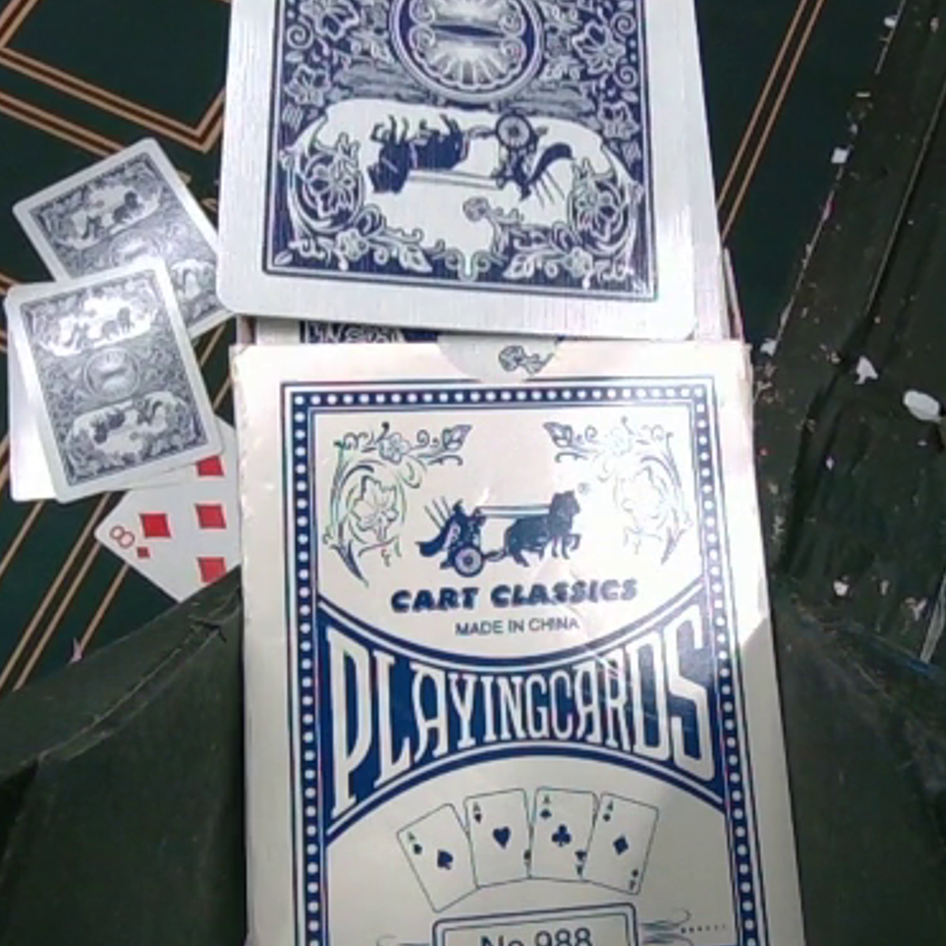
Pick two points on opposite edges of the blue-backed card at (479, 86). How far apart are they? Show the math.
Actual size ≈ 6.2 cm
Edges: (231, 78), (683, 93)
Size in pixels = sqrt((683 - 231)^2 + (93 - 78)^2) = 452 px
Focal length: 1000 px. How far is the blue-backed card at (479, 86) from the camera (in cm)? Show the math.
Distance from the camera = focal length * actual size / size in pixels = 1000 * 6.2 / 452 = 13.7 cm
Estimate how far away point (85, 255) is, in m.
0.396
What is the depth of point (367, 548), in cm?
11.9
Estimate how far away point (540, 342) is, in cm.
12.8
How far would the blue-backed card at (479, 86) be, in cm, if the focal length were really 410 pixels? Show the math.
Distance from the camera = focal length * actual size / size in pixels = 410 * 6.2 / 452 = 5.6 cm
